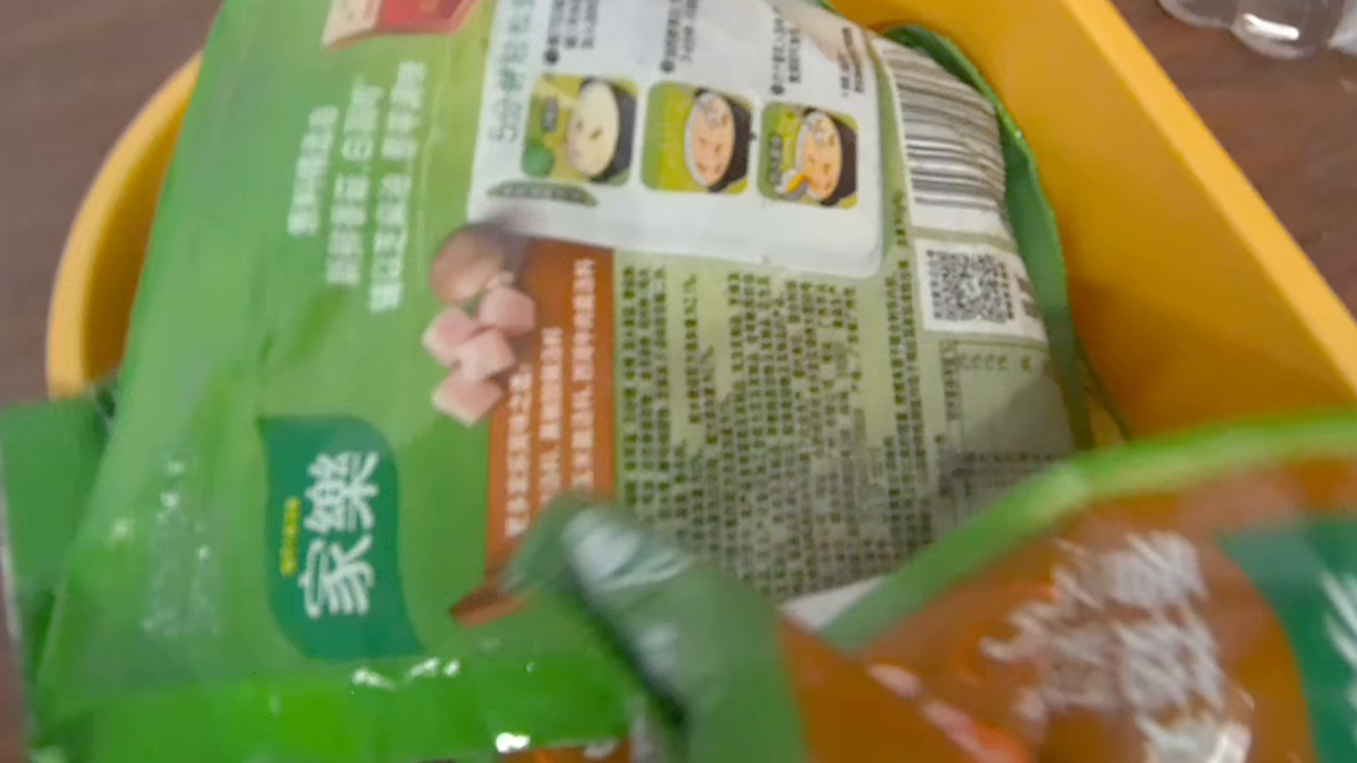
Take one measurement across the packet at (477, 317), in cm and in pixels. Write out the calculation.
Real size ≈ 14.5 cm
Edges: (128, 345), (1062, 272)
Apparent size = sqrt((1062 - 128)^2 + (345 - 272)^2) = 937 px
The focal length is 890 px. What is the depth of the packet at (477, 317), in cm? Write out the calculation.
Depth = focal length * real size / apparent size = 890 * 14.5 / 937 = 13.8 cm
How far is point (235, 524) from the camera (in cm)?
11.6
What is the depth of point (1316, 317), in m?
0.12
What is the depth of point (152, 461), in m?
0.12
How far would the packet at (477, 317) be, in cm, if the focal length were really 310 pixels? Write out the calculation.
Depth = focal length * real size / apparent size = 310 * 14.5 / 937 = 4.8 cm
